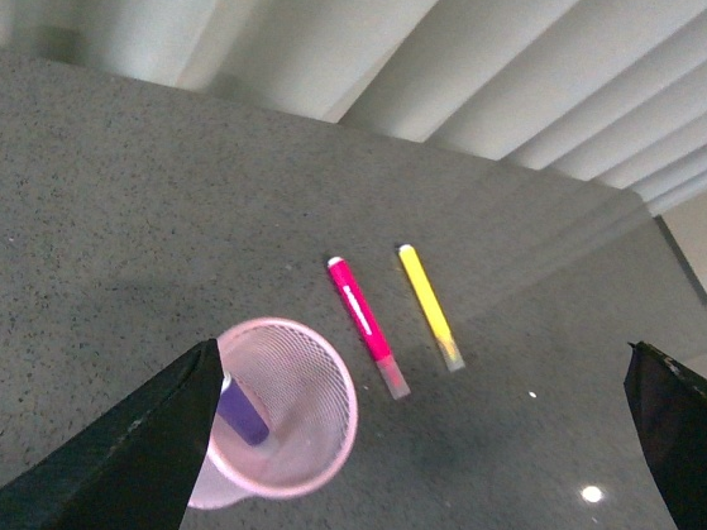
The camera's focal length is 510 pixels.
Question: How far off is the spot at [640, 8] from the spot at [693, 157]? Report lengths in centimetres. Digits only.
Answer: 54.1

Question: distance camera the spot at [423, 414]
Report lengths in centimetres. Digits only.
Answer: 43.9

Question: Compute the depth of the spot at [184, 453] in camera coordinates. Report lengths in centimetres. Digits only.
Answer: 8.6

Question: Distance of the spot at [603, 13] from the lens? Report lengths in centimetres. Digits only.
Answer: 51.0

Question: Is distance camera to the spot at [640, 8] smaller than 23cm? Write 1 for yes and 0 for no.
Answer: 0

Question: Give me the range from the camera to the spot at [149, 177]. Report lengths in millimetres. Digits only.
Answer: 394

